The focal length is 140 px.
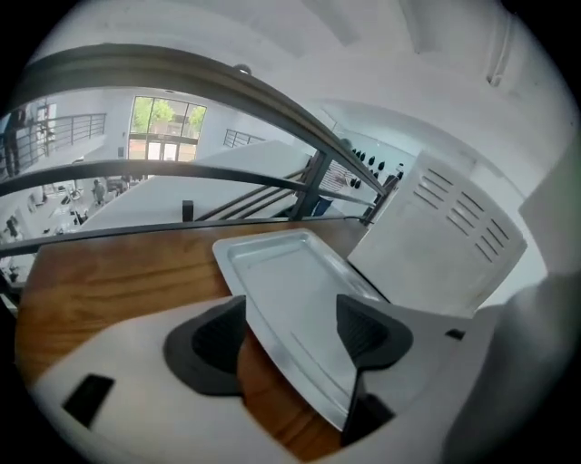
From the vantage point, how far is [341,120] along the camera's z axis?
3.236 m

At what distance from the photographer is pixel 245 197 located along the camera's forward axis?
6.694 feet

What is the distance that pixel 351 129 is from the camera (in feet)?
11.112

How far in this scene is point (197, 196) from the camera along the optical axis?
62.54 inches

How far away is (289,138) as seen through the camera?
3.041 meters

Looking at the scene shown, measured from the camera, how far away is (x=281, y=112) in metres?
0.268

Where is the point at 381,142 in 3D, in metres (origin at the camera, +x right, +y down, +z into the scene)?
(2.527, -2.436, 3.014)

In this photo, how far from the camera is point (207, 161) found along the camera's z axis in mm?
1449

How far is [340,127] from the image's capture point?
3529 millimetres
